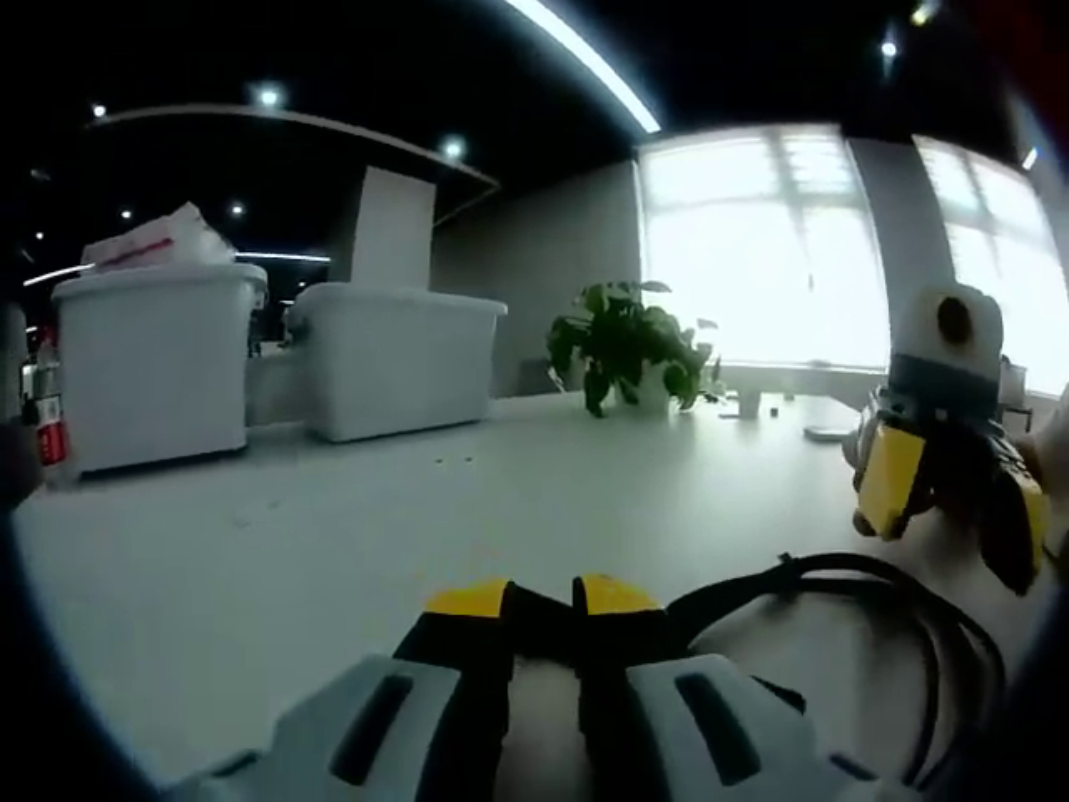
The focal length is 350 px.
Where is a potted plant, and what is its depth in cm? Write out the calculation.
Pixel: (633, 341)
Edges: (549, 355), (690, 341)
Size in pixels = sqrt((690 - 549)**2 + (355 - 341)**2) = 142 px
Real size ~ 32.9 cm
Depth = focal length * real size / size in pixels = 350 * 32.9 / 142 = 81.1 cm
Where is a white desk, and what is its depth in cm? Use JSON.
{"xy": [334, 535], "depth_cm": 20.2}
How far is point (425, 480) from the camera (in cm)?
33.6
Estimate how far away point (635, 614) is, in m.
0.073
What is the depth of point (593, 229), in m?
2.582
